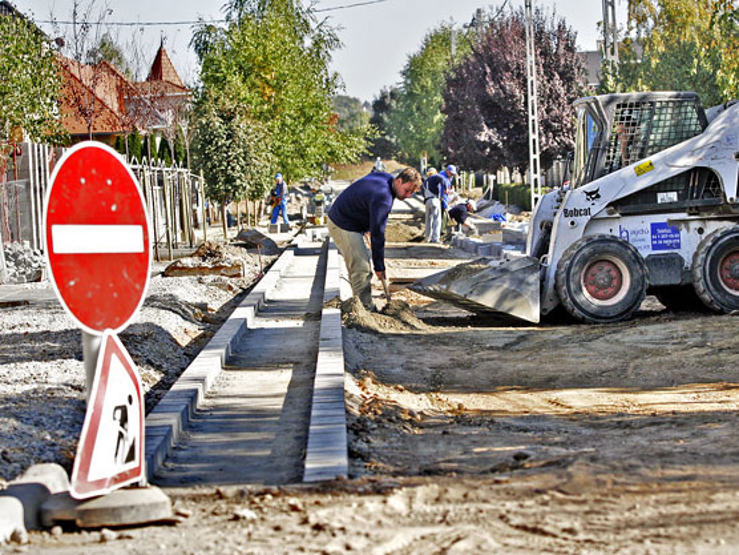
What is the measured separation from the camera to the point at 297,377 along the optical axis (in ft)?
29.8

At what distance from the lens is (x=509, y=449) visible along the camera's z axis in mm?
6138

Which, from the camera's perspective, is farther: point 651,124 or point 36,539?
point 651,124

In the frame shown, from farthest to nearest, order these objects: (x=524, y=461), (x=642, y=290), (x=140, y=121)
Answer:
1. (x=140, y=121)
2. (x=642, y=290)
3. (x=524, y=461)

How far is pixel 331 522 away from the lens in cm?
450

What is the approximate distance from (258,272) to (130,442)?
15.9 m

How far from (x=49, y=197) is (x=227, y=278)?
14078 mm

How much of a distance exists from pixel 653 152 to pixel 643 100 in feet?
2.13

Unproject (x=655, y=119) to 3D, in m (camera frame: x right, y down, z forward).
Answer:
(3.44, -1.90, 12.91)

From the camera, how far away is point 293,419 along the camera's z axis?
24.2 feet

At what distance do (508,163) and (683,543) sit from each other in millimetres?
42201

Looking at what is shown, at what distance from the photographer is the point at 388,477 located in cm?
544

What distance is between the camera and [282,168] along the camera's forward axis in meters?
39.2

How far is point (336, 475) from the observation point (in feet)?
17.5

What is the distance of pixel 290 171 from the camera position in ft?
130

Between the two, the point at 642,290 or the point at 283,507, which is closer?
the point at 283,507

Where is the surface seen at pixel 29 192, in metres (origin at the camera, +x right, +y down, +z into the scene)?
(-6.21, -1.56, 19.81)

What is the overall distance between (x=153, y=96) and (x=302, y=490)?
30.8 m

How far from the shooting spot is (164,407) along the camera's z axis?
7.24 m

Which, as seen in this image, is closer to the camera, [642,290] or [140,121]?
[642,290]

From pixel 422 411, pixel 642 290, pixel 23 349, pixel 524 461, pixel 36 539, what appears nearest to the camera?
pixel 36 539

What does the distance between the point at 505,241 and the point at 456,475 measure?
18.9 m

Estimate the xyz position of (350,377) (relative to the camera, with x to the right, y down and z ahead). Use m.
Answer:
(-0.15, 0.79, 8.58)
